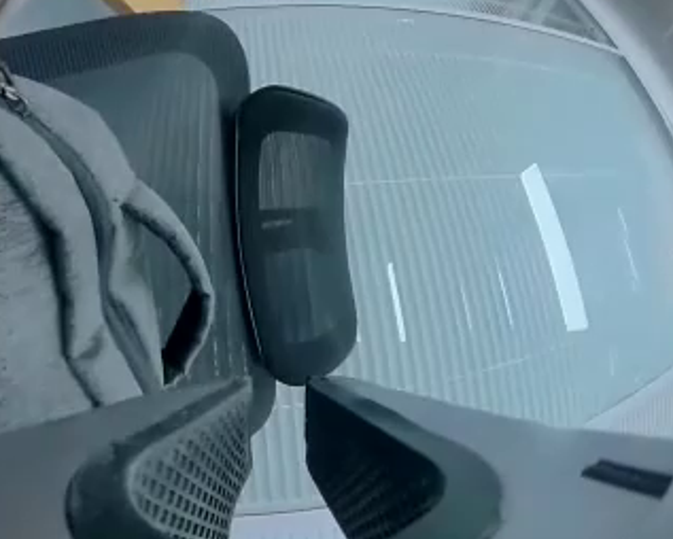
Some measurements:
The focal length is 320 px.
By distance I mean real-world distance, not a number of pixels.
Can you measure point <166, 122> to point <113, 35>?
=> 9.8 centimeters
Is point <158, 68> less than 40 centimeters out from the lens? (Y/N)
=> Y
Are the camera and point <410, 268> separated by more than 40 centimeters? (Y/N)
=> Y
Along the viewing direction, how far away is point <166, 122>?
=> 26.1 centimeters
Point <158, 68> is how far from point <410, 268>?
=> 48.1 centimeters
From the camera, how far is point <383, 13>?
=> 69.7 centimeters
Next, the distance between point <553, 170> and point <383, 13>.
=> 58.7 centimeters
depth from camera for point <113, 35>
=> 19.5 centimeters
